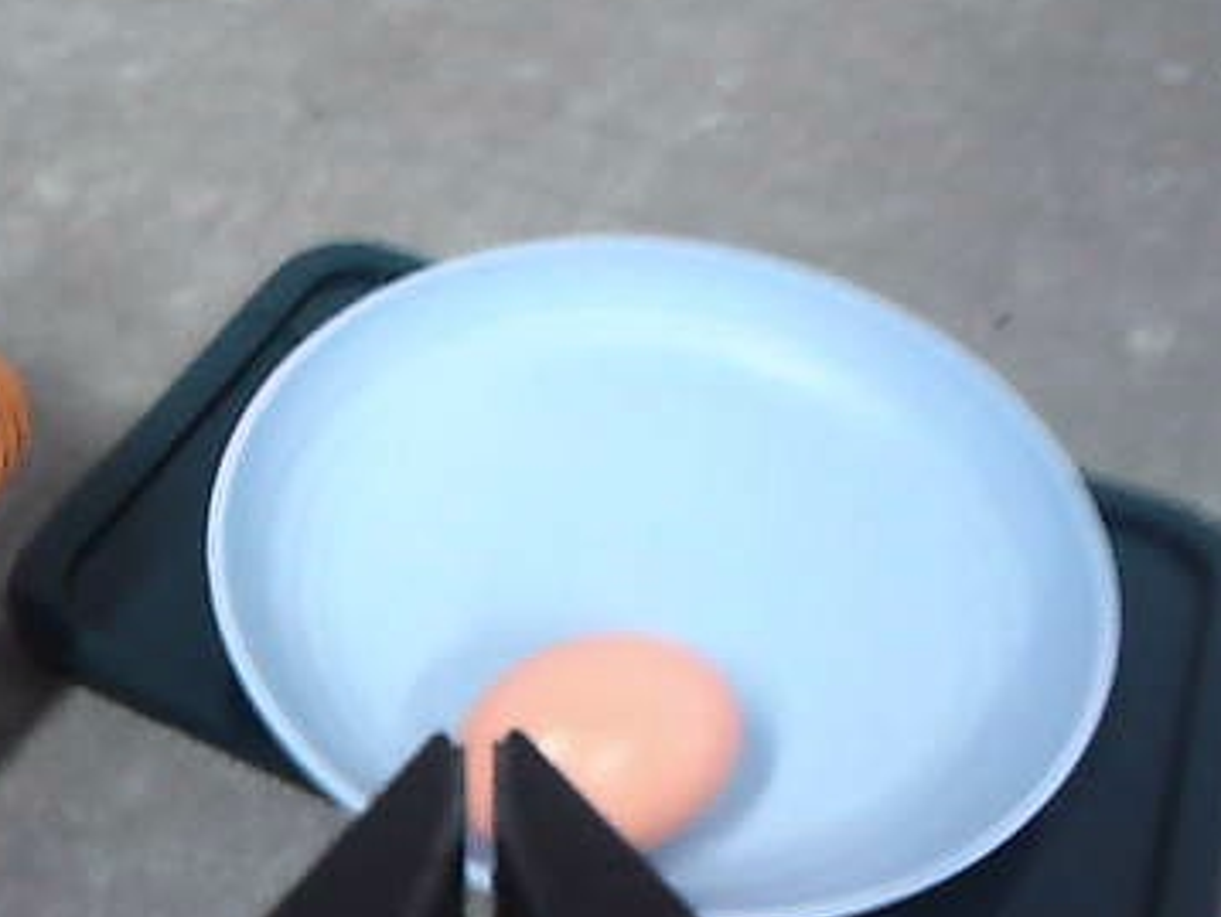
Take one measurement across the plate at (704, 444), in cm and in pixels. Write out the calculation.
Actual span ≈ 19.6 cm
Opposite edges: (240, 424), (1101, 711)
Span in pixels = √((1101 − 240)² + (711 − 424)²) = 908 px
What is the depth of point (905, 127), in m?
0.51
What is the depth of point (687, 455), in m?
0.39
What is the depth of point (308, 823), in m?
0.33
